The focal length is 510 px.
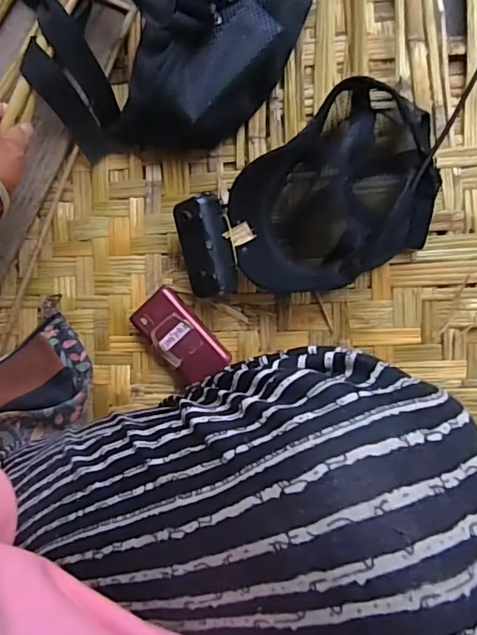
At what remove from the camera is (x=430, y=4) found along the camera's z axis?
562mm

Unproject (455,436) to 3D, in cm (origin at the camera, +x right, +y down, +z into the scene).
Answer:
(7.1, 4.1, 18.0)

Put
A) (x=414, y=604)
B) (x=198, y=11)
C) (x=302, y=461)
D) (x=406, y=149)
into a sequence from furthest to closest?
(x=406, y=149)
(x=198, y=11)
(x=302, y=461)
(x=414, y=604)

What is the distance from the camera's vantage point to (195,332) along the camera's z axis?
0.538 meters

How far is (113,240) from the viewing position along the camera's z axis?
0.565 m

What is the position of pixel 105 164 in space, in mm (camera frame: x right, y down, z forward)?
(-156, -172, 570)

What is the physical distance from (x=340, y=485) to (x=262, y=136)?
0.474 m

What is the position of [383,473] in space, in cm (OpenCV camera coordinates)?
(4.2, 4.8, 15.8)

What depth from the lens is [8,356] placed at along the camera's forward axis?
0.554m

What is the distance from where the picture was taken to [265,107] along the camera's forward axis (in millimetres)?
563

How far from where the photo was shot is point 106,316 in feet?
1.865

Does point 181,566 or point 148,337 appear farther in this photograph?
point 148,337

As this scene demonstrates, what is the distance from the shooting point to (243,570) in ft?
0.537

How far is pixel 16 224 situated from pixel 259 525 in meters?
0.500

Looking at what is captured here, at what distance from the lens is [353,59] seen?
0.561 meters

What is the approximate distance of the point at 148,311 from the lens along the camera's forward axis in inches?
21.31

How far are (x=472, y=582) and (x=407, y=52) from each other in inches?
21.15

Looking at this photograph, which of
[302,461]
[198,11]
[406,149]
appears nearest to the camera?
[302,461]

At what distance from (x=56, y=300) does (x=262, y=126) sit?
0.300 m

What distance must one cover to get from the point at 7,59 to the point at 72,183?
14.8 centimetres

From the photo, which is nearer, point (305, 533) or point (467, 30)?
point (305, 533)

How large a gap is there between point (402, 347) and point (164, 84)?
0.362 m

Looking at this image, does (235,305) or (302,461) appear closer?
(302,461)
